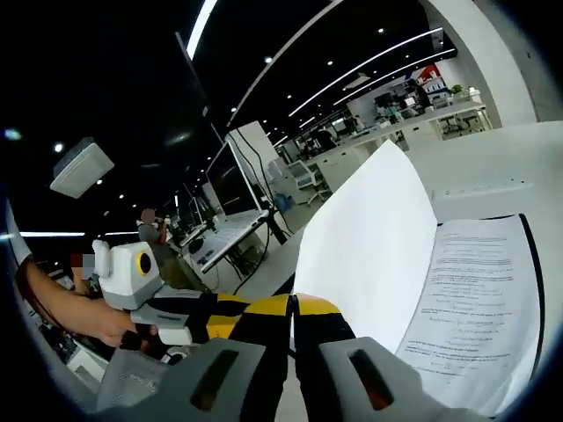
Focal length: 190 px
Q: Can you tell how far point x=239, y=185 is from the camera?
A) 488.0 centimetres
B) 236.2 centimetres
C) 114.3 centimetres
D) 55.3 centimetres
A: D
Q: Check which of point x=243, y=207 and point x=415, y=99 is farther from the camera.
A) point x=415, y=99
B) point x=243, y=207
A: A
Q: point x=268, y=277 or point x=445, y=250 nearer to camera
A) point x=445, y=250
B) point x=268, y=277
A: A
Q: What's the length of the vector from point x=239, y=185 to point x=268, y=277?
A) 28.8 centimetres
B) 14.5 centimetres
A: A
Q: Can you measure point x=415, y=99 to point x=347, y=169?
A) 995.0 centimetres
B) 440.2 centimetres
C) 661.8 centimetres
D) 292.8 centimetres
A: D
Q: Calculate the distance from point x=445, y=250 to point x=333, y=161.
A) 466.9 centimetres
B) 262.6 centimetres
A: B
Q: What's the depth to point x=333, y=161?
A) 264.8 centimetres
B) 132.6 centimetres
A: A
